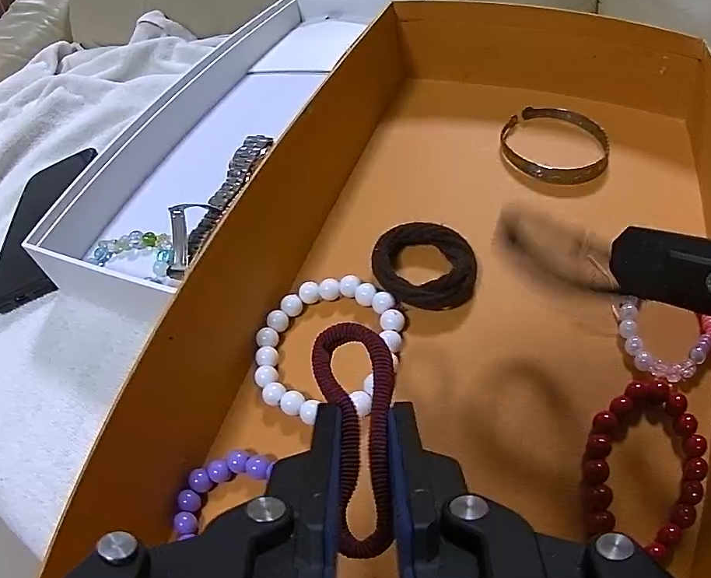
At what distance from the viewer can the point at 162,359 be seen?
0.148 meters

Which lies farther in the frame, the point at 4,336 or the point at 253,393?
the point at 4,336

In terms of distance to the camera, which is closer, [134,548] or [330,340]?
[134,548]

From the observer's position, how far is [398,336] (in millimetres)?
182

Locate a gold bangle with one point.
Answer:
(553, 148)

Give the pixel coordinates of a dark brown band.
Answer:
(422, 266)

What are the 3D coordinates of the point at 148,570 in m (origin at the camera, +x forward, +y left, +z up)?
(0.064, 0.034, -0.046)

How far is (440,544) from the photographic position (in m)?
0.072

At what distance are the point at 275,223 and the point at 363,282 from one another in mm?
44

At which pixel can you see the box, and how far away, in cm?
(173, 125), 29.4 cm

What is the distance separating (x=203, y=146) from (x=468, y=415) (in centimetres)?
23.8

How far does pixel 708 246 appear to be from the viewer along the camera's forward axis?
0.298ft

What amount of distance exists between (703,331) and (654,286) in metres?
0.088

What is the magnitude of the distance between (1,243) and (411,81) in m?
0.318

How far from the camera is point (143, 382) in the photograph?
0.141 m

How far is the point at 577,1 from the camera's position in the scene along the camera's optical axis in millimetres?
347

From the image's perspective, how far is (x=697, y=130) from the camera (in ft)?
0.701

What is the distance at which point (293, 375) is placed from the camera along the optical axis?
0.189 m

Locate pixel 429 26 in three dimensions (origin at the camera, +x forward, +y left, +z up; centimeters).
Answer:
(26.5, -4.6, 16.4)

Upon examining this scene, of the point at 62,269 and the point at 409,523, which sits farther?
the point at 62,269
